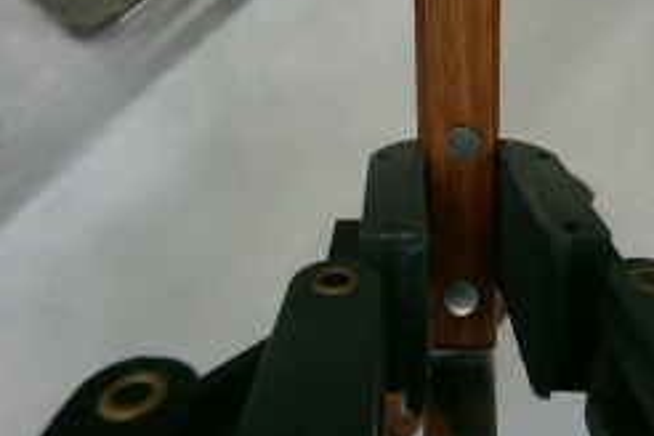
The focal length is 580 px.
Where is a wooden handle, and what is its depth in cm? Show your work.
Position in the image: (463, 35)
Edge pixels: (418, 89), (498, 89)
Apparent span = 498 - 418 = 80 px
Real span ≈ 1.3 cm
Depth = focal length · real span / apparent span = 580 · 1.3 / 80 = 9.4 cm
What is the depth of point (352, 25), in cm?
20.4
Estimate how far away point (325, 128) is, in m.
0.19
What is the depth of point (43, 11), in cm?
19.0
